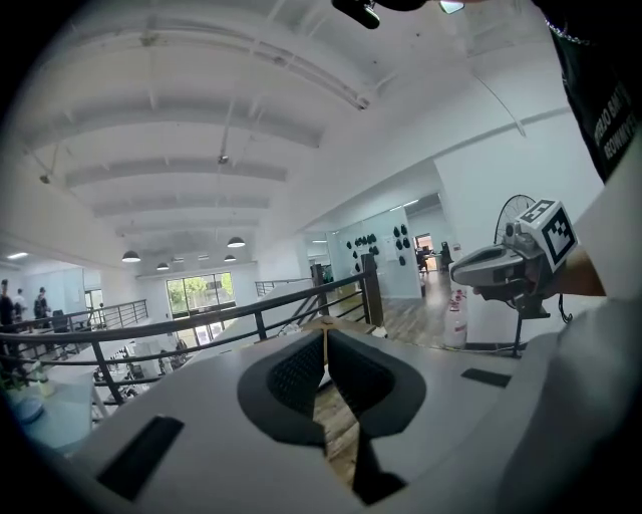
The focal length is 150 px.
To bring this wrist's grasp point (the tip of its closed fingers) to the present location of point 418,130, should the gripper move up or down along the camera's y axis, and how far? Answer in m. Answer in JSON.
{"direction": "up", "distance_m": 1.516}

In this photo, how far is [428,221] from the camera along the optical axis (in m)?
5.354

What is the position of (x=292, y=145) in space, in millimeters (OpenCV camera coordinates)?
(-621, -2292, 2690)

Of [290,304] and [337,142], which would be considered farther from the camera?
[290,304]

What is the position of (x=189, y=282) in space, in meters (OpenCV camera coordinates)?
(-5.693, 1.132, 5.204)

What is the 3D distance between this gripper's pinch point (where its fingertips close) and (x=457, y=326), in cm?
209.9

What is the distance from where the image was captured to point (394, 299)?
146.73 inches

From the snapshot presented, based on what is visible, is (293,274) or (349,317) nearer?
(349,317)

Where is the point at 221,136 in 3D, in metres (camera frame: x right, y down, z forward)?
(-1.821, -2.162, 1.997)

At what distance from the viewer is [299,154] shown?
3039 millimetres

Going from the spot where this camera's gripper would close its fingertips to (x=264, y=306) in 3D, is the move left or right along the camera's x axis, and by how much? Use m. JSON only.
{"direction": "left", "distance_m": 0.499}

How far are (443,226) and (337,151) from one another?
17.037ft

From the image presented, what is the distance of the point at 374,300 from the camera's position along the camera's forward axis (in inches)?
83.74

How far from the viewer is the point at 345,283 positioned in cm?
184.9

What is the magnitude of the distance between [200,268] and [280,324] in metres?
5.670

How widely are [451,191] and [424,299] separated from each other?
2754 millimetres

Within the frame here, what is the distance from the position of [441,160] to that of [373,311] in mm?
2120

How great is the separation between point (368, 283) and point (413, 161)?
1.692 metres

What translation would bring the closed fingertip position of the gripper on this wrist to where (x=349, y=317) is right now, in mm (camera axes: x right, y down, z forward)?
(594, 1324, 3113)

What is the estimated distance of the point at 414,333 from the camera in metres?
1.877

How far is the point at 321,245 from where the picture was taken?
17.331ft

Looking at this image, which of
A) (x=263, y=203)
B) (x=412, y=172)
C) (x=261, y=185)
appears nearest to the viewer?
(x=412, y=172)

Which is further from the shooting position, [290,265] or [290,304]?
[290,265]

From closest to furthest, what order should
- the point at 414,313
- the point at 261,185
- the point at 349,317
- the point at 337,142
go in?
the point at 337,142, the point at 414,313, the point at 349,317, the point at 261,185

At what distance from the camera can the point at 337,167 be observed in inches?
92.61

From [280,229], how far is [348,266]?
2500 millimetres

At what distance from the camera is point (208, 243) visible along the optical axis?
16.768 ft
